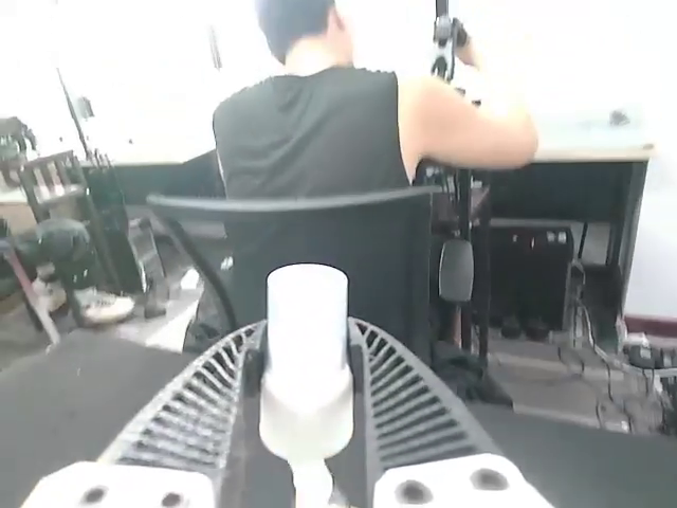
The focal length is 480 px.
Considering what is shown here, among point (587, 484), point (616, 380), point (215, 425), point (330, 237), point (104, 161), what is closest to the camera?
point (215, 425)

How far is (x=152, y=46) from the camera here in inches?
94.23

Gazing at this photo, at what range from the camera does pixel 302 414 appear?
120mm

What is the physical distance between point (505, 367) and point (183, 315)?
1257mm

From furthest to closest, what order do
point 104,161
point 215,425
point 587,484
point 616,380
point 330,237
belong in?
point 104,161 > point 616,380 > point 330,237 > point 587,484 > point 215,425

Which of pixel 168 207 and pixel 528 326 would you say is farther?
pixel 528 326

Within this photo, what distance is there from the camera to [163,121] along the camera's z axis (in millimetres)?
2574

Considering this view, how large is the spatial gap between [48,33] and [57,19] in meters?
0.087

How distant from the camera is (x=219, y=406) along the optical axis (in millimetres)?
97

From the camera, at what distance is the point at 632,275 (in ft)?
5.389

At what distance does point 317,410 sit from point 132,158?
2127 mm

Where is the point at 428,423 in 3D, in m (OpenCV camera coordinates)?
(0.019, 0.033, 0.092)

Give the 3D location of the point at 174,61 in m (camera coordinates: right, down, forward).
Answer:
(-0.780, -0.927, 2.390)

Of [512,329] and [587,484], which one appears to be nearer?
[587,484]

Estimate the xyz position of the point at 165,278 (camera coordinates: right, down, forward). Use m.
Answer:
(-0.798, 0.143, 2.315)

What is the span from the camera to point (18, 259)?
5.596ft

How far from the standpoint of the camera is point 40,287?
198.2 cm

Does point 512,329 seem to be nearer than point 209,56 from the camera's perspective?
Yes

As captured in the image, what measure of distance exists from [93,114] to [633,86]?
8.364ft

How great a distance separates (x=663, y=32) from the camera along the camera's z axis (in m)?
1.382

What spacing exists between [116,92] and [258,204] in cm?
235.1

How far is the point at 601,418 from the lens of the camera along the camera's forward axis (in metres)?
1.315

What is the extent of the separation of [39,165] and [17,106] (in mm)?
840
